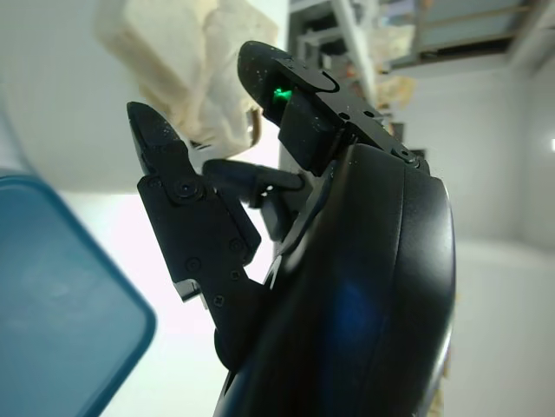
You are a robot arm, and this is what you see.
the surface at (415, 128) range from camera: 369.7 centimeters
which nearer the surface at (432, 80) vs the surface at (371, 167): the surface at (371, 167)
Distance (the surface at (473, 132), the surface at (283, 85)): 440.4 centimeters
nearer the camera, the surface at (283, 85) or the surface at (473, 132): the surface at (283, 85)
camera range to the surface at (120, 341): 29.4 centimeters
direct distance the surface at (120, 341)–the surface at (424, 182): 34.6 centimeters
